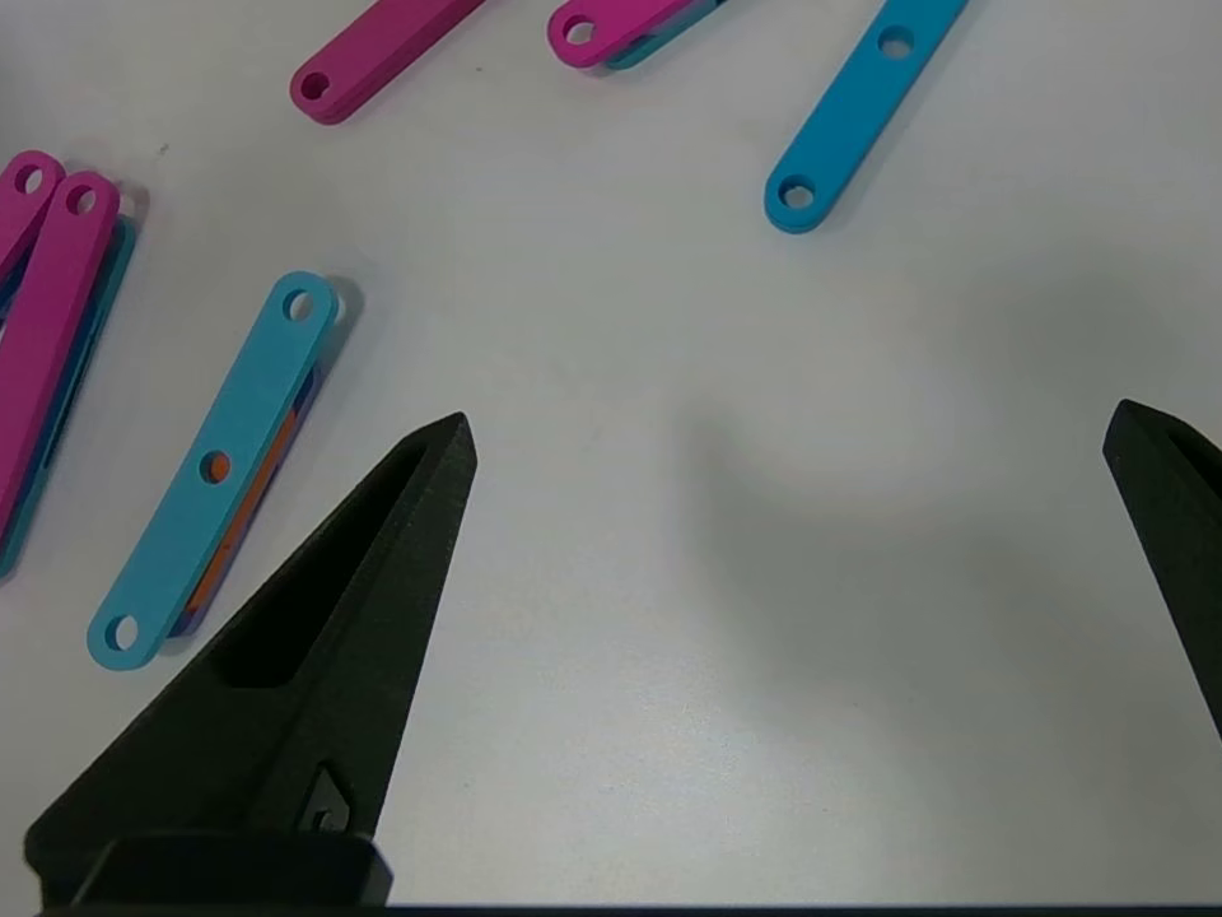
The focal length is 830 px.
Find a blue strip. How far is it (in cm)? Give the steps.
Location: (853, 112)
Edge pixels: (830, 86), (886, 123)
Span in pixels = sqrt((886 - 830)^2 + (123 - 86)^2) = 67 px
Actual span: about 1.9 cm
Distance = focal length * actual span / span in pixels = 830 * 1.9 / 67 = 23.5 cm
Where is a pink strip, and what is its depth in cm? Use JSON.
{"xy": [73, 243], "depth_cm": 24.2}
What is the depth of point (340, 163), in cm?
24.9
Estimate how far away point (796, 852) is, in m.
0.201
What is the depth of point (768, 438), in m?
0.218
